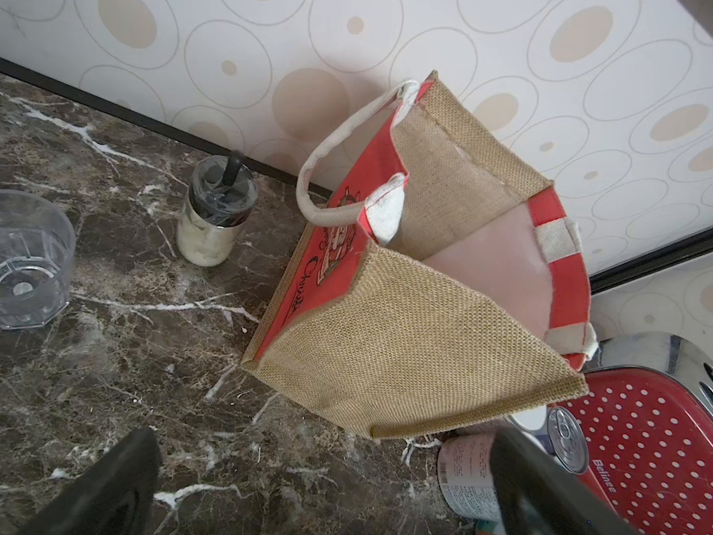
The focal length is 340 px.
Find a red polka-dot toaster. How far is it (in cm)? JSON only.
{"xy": [686, 472], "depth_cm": 42.4}
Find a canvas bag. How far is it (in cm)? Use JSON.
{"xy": [387, 346], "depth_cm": 27.1}
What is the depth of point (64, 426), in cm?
28.1
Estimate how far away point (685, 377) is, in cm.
44.1
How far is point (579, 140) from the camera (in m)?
0.499
